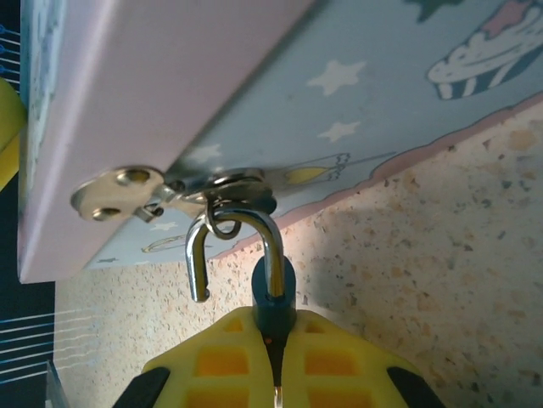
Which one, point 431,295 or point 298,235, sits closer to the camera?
point 431,295

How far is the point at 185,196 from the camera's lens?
2.81 inches

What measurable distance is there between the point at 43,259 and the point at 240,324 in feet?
0.196

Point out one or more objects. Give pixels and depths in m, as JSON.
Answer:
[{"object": "speckled beige table", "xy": [441, 280], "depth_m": 0.077}, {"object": "tiny padlock", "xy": [272, 297], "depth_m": 0.080}, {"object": "small metal hasp", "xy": [128, 189], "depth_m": 0.064}, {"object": "pale blue-grey rectangular tin", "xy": [407, 52], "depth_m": 0.044}]

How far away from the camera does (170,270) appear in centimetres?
19.6

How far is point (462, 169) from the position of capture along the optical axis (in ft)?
0.242

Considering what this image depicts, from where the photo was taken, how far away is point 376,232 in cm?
9.0

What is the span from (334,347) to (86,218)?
0.061 metres

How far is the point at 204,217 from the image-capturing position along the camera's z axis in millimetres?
74

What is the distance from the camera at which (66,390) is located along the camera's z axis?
18.67 inches

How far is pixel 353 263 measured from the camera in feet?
0.315

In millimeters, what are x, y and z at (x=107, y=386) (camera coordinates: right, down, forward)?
(-153, 165, 304)

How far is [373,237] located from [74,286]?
47.4 centimetres

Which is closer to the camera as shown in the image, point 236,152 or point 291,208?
point 236,152

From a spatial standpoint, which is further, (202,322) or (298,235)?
(202,322)

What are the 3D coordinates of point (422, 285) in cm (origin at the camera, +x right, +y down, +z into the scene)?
(3.6, 1.9, 8.0)

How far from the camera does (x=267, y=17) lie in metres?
0.035

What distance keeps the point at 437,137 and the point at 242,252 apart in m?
0.091
